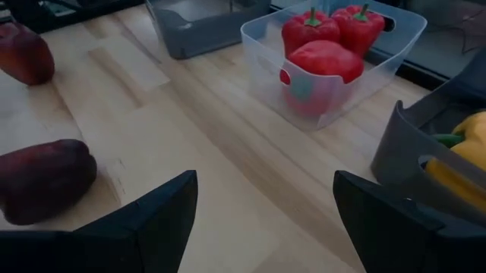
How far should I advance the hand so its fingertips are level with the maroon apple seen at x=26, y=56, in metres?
About 0.243 m.
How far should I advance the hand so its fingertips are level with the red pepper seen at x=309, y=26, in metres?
About 0.237 m.
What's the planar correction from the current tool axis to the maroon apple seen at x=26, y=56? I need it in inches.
11.8 in to the left, then 1.7 in up.
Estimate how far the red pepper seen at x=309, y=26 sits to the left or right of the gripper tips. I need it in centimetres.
6.7 cm to the right.
